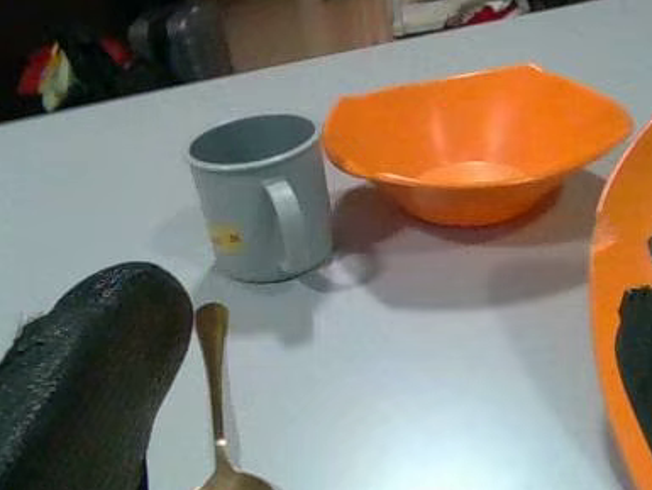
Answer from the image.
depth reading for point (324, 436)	30.5 cm
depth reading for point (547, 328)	34.4 cm
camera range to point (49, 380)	6.8 cm
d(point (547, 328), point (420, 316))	6.5 cm
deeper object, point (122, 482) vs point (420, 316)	Point (420, 316)
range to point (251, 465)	29.8 cm
